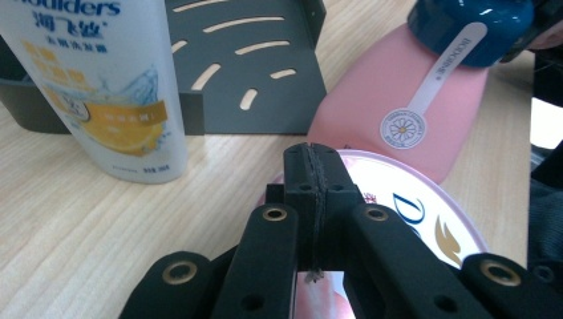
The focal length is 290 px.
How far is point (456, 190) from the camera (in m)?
0.21
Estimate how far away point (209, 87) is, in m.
0.23
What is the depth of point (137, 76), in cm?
11.0
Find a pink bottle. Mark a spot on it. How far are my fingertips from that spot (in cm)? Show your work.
Where the fingertips would meet: pixel (306, 178), depth ≈ 11.4 cm
Pink bottle: pixel (397, 110), depth ≈ 15.5 cm
Ahead = object depth - fingertip depth = 15.5 - 11.4 = 4.1 cm
Right of the fingertips ≈ 5.3 cm
Down from the fingertips ≈ -3.4 cm
Distance = sqrt(ahead^2 + right^2 + down^2) = sqrt(4.1^2 + 5.3^2 + (-3.4)^2) = 7.5 cm
